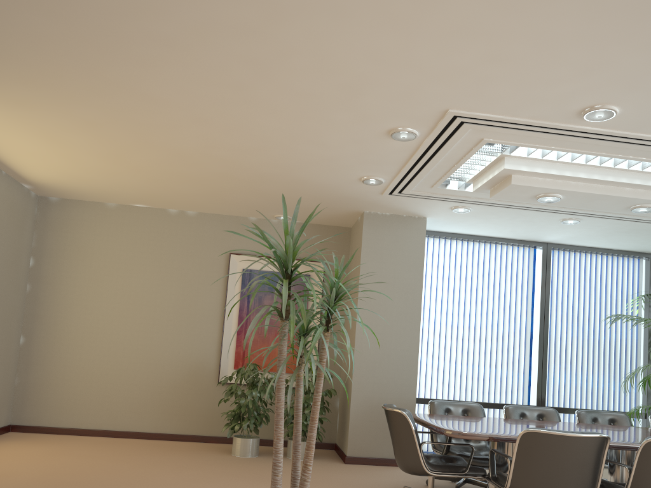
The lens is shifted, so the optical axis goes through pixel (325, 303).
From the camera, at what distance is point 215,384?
7397mm

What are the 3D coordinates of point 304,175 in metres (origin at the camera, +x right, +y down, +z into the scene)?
(-0.22, -1.30, 5.68)

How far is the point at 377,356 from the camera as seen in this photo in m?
6.74

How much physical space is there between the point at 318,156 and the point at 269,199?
1665 mm

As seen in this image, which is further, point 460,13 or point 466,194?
point 466,194

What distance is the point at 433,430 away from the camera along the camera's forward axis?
458 centimetres

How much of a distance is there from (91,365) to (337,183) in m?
4.00

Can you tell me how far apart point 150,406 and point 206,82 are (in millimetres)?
4693

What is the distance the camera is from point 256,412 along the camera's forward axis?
668 cm

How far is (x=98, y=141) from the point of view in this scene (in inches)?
202

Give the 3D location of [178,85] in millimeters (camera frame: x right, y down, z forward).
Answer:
(-1021, -1521, 3908)

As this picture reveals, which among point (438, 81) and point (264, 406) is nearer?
point (438, 81)

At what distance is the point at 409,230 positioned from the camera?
6916mm

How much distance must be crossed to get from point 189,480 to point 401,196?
3619 millimetres

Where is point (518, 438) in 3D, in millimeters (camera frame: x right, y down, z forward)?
(1346, 943, 3911)

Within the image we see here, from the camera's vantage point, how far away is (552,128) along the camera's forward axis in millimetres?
4135

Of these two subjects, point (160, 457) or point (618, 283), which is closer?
point (160, 457)

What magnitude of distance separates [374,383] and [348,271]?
1.76 m

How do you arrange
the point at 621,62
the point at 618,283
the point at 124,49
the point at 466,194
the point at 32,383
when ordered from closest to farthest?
the point at 621,62 → the point at 124,49 → the point at 466,194 → the point at 32,383 → the point at 618,283

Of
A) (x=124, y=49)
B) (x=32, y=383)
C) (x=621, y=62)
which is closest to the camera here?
(x=621, y=62)

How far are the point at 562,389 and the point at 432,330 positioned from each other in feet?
6.64

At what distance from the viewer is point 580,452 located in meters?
3.83

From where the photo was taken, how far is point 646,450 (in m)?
3.94
